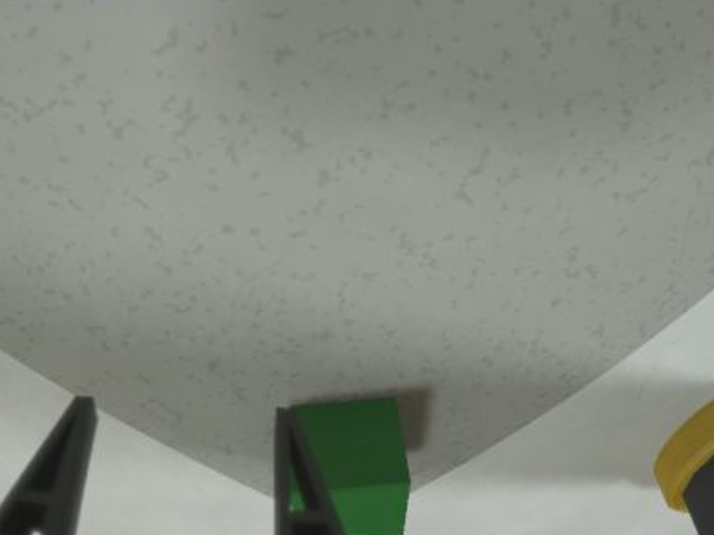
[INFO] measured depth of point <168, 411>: 22.4 centimeters
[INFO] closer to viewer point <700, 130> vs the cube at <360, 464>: point <700, 130>
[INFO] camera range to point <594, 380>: 24.1 centimeters
